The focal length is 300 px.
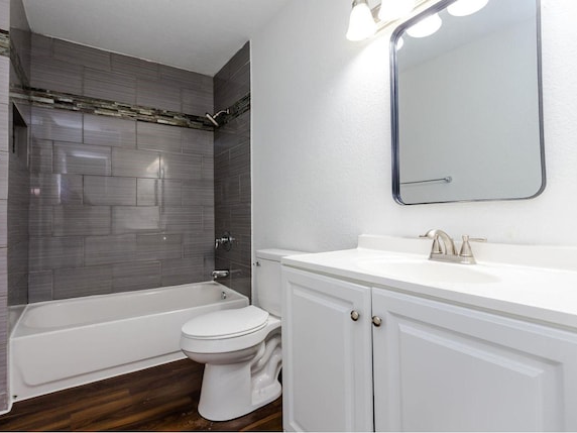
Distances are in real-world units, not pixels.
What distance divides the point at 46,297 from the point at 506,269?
2.92 metres

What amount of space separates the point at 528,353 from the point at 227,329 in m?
1.24

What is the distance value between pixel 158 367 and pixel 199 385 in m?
0.39

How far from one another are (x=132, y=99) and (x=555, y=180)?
2931mm

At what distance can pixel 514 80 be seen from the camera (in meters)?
1.05

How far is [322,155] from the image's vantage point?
179 centimetres

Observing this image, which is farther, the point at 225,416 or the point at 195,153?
the point at 195,153

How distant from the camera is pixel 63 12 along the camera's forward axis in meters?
2.06

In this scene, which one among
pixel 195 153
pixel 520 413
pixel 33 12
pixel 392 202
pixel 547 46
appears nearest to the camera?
pixel 520 413

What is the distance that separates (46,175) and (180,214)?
1.07 meters

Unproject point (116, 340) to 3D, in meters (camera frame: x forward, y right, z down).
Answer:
(1.90, -1.10, 0.79)

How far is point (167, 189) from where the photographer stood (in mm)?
2818

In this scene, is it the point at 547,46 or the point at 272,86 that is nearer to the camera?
the point at 547,46

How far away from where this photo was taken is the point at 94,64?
2.50m

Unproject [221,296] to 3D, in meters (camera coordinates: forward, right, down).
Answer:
(2.78, -0.62, 0.73)

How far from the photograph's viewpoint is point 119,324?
6.28 ft

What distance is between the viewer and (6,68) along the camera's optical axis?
5.23 feet

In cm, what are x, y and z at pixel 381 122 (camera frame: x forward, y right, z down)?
(145, 44, -44)

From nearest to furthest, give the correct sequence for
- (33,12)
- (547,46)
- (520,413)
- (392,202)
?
(520,413) < (547,46) < (392,202) < (33,12)

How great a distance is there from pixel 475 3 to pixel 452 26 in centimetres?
9

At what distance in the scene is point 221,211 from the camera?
9.63 ft

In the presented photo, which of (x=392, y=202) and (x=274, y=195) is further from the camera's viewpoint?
(x=274, y=195)

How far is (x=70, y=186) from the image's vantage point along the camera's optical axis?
2402 millimetres
